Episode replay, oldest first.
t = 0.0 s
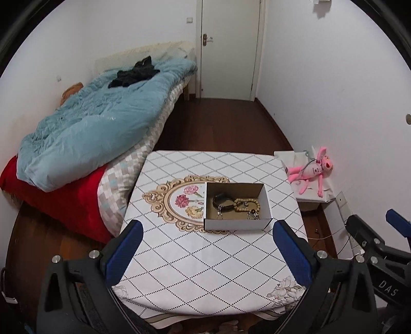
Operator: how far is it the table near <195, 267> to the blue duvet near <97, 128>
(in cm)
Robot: 57.2 cm
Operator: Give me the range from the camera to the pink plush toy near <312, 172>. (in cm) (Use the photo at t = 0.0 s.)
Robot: 84.8 cm
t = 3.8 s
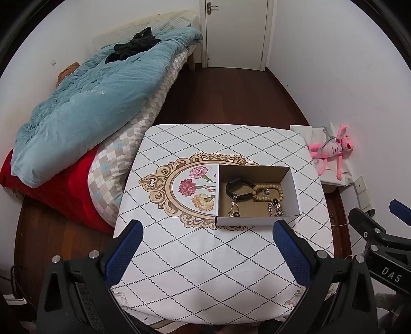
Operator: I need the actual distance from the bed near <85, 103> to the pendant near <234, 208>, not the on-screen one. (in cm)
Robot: 55.1 cm
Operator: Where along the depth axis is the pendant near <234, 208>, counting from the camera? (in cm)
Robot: 36.0 cm
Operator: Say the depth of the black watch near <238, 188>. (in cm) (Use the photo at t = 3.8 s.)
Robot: 38.5 cm
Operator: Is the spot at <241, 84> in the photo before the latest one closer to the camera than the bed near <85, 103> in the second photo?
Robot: no
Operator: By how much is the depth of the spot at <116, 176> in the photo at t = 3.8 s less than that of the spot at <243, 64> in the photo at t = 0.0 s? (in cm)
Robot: 141.3 cm
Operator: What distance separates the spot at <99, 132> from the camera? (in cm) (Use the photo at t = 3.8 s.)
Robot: 38.8 cm
